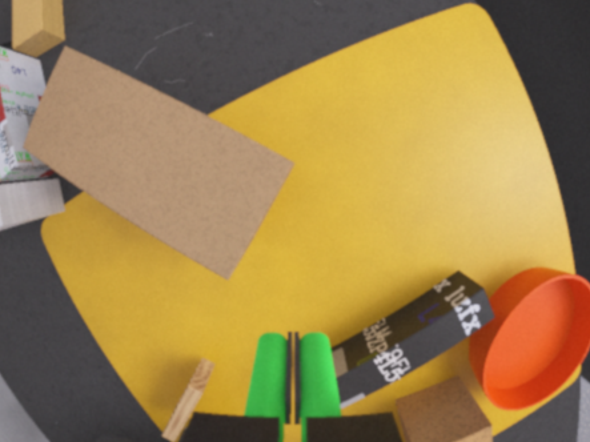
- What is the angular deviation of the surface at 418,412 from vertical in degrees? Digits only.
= 0
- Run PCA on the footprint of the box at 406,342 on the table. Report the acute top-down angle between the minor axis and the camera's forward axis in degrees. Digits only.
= 32
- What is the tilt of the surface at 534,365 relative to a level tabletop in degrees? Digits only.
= 0
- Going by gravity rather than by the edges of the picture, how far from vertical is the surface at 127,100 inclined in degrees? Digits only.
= 90
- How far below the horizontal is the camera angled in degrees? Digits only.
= 80
